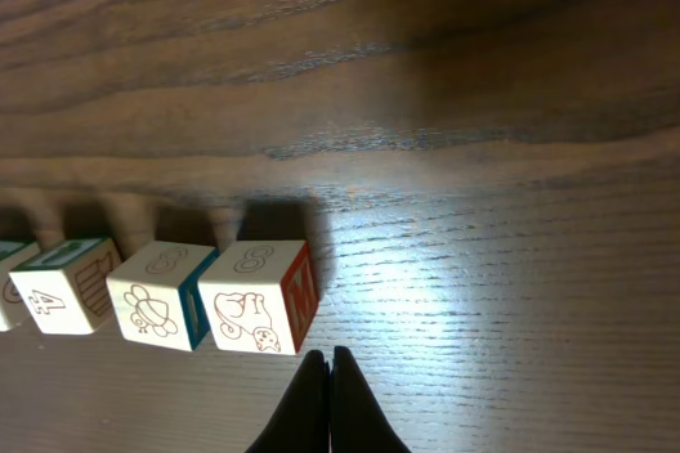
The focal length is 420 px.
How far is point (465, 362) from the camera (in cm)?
16.1
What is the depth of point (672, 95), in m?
0.107
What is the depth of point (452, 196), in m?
0.134
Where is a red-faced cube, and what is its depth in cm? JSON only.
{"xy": [256, 285], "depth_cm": 13.2}
